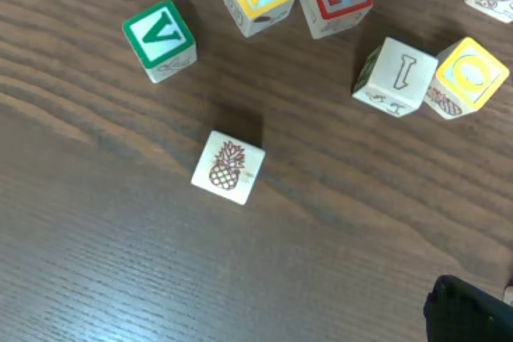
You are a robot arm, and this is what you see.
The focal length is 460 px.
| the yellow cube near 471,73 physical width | 4 centimetres |
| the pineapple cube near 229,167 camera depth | 23 centimetres |
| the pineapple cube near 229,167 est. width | 3 centimetres |
